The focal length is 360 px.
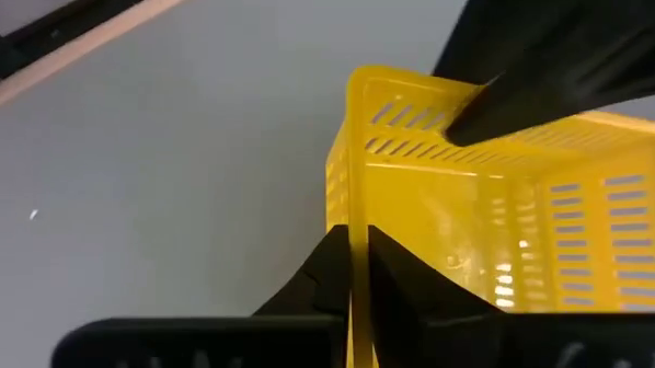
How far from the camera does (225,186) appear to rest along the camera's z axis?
163 millimetres

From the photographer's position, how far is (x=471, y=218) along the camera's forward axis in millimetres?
174

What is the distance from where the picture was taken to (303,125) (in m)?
0.183

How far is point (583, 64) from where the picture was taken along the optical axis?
8.5cm

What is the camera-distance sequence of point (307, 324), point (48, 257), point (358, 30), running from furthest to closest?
point (358, 30), point (48, 257), point (307, 324)

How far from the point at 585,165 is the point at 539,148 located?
0.098 ft

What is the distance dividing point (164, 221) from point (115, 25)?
0.345 ft

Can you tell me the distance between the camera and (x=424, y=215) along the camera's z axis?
16.7 cm

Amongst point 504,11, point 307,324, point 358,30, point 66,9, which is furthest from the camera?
point 358,30

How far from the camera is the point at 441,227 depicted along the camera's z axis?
0.168 m

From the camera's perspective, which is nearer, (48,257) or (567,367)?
(567,367)

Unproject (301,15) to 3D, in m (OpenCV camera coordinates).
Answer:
(-0.015, -0.098, 0.207)

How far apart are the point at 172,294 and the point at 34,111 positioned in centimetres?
10.2

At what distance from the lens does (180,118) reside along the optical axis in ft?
0.557

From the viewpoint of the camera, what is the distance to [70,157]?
0.153 metres

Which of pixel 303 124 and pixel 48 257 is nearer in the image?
pixel 48 257

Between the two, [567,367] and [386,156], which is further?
[386,156]

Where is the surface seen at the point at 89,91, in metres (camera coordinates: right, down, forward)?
(-0.110, -0.043, 0.164)

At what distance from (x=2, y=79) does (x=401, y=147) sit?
0.177 m

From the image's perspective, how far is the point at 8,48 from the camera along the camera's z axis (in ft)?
0.525

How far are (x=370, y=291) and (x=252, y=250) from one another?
0.262ft

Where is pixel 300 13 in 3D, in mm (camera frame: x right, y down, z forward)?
(-16, -99, 208)

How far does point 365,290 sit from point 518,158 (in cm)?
11.7
